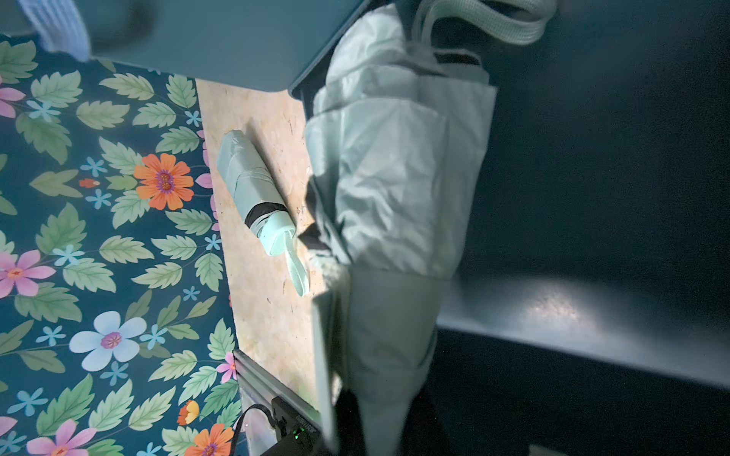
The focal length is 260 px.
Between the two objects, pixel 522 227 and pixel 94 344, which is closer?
pixel 522 227

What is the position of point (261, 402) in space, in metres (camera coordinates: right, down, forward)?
(-0.206, 0.305, 0.465)

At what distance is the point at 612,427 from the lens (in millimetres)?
111

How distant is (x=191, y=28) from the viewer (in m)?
0.079

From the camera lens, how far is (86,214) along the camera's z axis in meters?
0.429

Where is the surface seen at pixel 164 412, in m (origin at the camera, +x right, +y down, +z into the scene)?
(-0.397, 0.334, 0.483)

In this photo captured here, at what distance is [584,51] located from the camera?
3.99 inches

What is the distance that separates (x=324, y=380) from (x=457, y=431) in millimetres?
109

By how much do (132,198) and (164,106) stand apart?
18.1 cm

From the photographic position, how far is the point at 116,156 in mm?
457

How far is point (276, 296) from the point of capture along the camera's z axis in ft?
1.185

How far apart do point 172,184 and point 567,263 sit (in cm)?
63.7

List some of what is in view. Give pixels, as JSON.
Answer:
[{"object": "umbrella", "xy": [395, 177]}]

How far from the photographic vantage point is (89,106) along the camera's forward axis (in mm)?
437

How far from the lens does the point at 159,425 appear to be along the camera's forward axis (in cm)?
47.6

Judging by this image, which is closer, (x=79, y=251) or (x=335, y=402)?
(x=335, y=402)

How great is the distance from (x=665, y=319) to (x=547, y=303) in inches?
1.49

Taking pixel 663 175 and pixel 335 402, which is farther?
pixel 663 175
